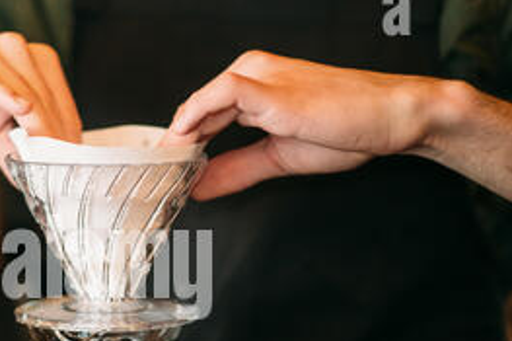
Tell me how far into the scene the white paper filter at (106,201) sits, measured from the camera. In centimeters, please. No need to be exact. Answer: 104 centimeters
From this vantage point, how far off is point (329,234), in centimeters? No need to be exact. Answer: 131 centimeters
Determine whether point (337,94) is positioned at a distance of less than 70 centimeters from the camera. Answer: No
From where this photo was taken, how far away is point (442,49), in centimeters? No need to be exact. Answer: 121 centimeters
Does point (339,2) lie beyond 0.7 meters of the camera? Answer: Yes
